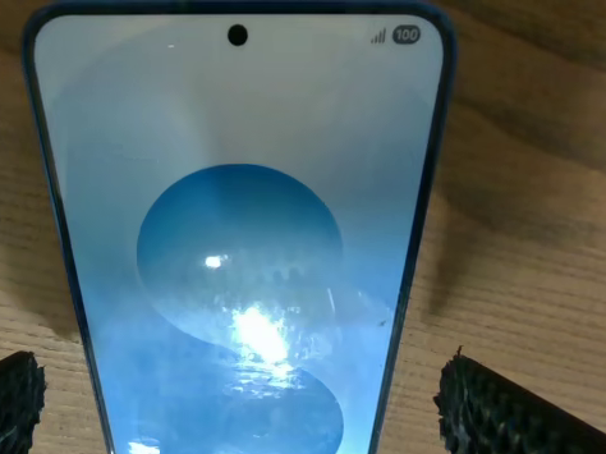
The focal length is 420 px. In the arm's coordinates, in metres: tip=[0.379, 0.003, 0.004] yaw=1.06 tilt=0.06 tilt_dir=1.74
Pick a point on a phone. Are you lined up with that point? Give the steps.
Phone: at (235, 257)
Where the gripper would land: (239, 358)
Error right in the picture: about -0.001 m
Error up in the picture: about 0.028 m
Picture right, in the arm's axes = (cos(yaw), sin(yaw)) = (cos(1.06), sin(1.06)) = (0.489, 0.872)
Picture up, in the arm's axes = (-sin(yaw), cos(yaw)) = (-0.872, 0.489)
Move = error right * picture right + error up * picture up = -0.001 * (0.489, 0.872) + 0.028 * (-0.872, 0.489) = (-0.025, 0.013) m
Target = tip + move = (0.379, 0.003) + (-0.025, 0.013) = (0.354, 0.016) m
Length of the move = sqrt((-0.025)^2 + 0.013^2) = 0.028 m
Lined up (within 0.02 m)? 0.028 >= 0.02, so no
